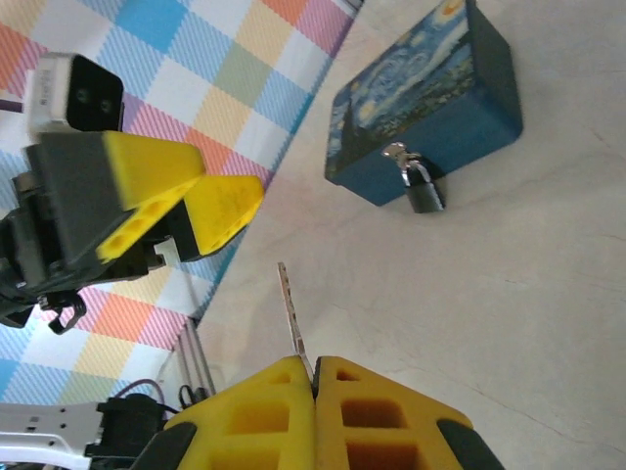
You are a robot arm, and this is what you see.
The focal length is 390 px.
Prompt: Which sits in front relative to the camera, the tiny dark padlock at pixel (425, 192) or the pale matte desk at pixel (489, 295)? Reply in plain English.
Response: Between the pale matte desk at pixel (489, 295) and the tiny dark padlock at pixel (425, 192), the nearer to the camera turns out to be the pale matte desk.

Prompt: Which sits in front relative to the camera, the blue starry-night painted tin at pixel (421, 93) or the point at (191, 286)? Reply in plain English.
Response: Between the point at (191, 286) and the blue starry-night painted tin at pixel (421, 93), the nearer to the camera turns out to be the blue starry-night painted tin at pixel (421, 93).

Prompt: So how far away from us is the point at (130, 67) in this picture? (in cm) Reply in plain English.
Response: Along the camera's viewing axis, the point at (130, 67) is 64.5 centimeters out.

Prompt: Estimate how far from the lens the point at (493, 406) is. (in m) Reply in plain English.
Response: The camera sees the point at (493, 406) at a depth of 0.251 meters.

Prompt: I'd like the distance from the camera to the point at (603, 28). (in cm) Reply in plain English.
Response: The z-distance from the camera to the point at (603, 28) is 29.1 centimeters.

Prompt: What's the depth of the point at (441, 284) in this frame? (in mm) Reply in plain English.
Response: The point at (441, 284) has a depth from the camera of 322 millimeters.

